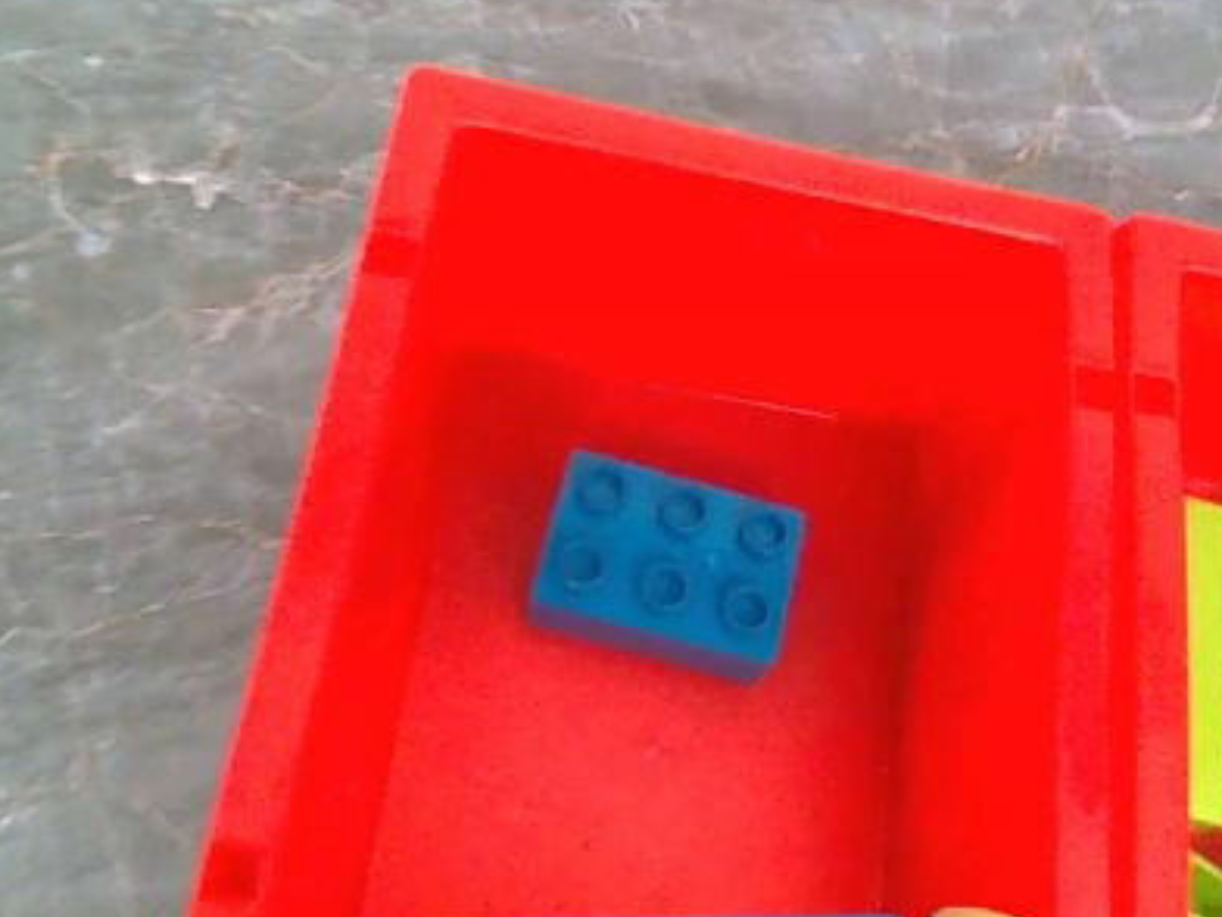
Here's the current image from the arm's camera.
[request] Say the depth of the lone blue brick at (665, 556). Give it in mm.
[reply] Somewhere near 233 millimeters.
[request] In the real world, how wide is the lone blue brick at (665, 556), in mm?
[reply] Approximately 33 millimeters.
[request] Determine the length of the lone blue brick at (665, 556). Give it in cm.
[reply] 4.8 centimeters.
